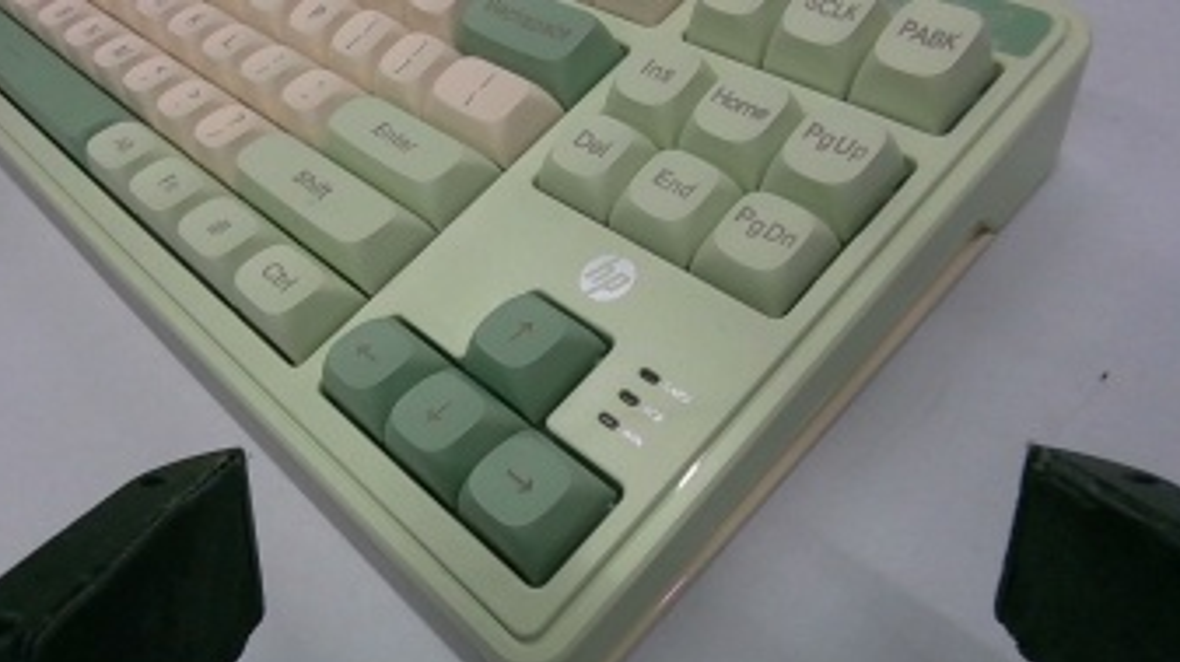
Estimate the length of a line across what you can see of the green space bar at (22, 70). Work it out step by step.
Actual size ≈ 1.7 cm
Edges: (3, 93), (44, 45)
Size in pixels = √((44 − 3)² + (93 − 45)²) = 63 px
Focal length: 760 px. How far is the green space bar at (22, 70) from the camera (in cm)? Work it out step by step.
Depth = focal length × actual size ÷ size in pixels = 760 × 1.7 ÷ 63 = 20.5 cm
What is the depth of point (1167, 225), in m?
0.144
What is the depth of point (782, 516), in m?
0.130
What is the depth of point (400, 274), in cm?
14.4
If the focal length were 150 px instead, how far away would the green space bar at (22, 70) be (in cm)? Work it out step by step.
Depth = focal length × actual size ÷ size in pixels = 150 × 1.7 ÷ 63 = 4.0 cm
